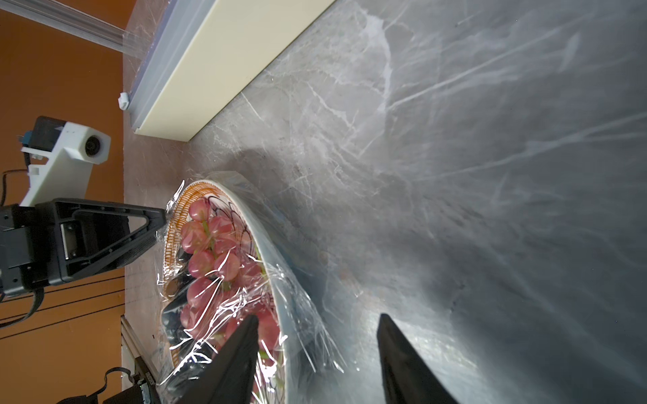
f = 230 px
What's the distance from the claw tips to the plastic wrap at (225, 276)? Give it in centimetres.
Answer:
around 9.1 centimetres
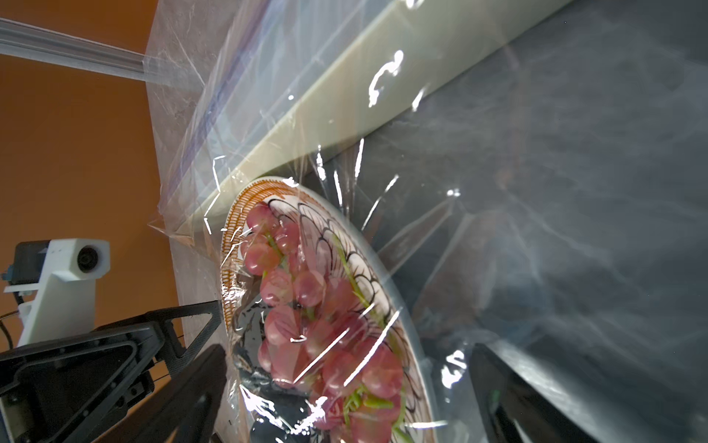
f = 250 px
What's the distance from the claw tips to the plastic wrap at (514, 177)? Give it in centimetres.
Answer:
around 9.1 centimetres
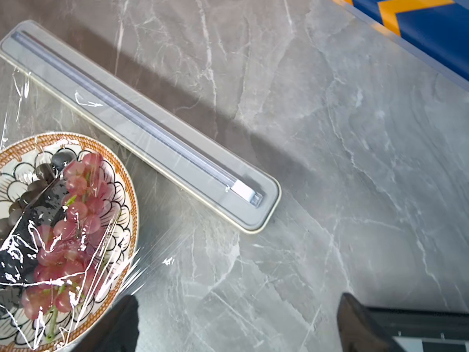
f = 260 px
What's the distance from the claw tips to the plate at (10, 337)? Give it in centimetres.
Answer:
around 27.6 centimetres
